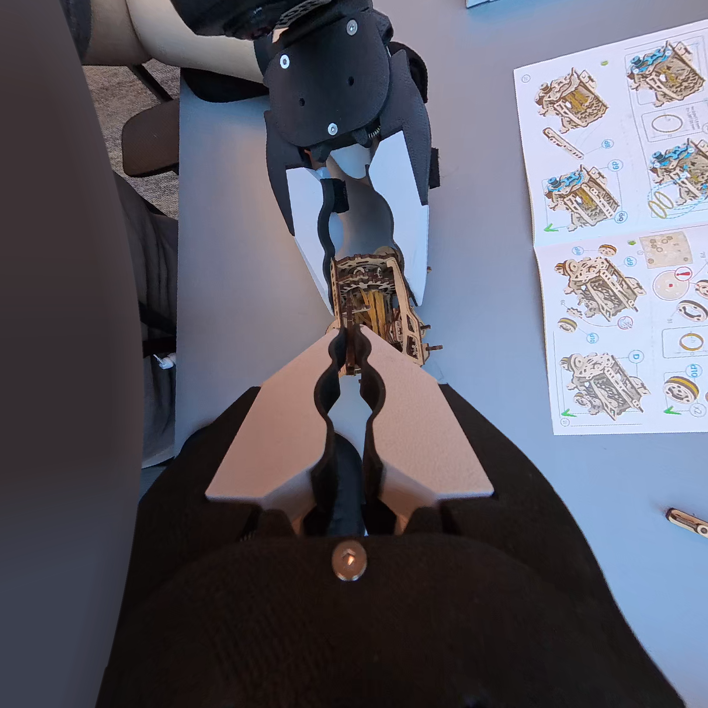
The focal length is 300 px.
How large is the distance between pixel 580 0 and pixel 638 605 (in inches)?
18.71

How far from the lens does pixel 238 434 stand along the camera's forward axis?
7.8cm

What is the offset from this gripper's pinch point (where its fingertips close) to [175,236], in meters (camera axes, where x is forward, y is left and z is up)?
(0.213, 0.219, 0.132)

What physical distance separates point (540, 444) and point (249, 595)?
25.5cm

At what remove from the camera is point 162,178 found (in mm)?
1236

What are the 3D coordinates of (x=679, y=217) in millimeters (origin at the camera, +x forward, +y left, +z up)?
(221, -242, 101)

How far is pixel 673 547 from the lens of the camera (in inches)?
8.50

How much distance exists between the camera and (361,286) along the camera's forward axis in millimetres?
207

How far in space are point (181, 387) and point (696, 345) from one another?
0.440m

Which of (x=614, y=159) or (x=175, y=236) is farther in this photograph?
(x=175, y=236)

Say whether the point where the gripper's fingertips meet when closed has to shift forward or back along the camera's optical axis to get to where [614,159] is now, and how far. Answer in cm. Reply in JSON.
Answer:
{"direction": "forward", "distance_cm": 7.7}

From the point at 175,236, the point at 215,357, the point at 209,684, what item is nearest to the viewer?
the point at 209,684

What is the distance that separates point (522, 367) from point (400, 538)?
23.0 centimetres

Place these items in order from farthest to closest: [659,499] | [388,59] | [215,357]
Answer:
[215,357]
[659,499]
[388,59]

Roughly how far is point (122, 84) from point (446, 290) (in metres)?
1.885

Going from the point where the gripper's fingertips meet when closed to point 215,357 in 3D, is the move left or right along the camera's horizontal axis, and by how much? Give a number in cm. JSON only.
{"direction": "left", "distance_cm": 13.9}

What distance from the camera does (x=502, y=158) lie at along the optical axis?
0.824 feet

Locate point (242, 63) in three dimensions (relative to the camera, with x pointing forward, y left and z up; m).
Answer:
(0.275, 0.104, 0.269)

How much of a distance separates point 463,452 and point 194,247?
33.6cm

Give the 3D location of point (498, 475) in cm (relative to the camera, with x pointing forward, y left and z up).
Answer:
(6.8, -3.3, -2.8)

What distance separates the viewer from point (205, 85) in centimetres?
30.3

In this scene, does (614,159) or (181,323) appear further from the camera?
(181,323)

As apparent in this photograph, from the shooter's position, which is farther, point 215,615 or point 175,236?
point 175,236

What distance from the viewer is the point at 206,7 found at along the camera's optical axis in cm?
10.0

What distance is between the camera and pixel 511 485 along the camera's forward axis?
0.217 feet

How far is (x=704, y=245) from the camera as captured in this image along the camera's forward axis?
0.215 m

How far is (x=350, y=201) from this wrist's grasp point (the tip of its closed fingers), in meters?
0.180
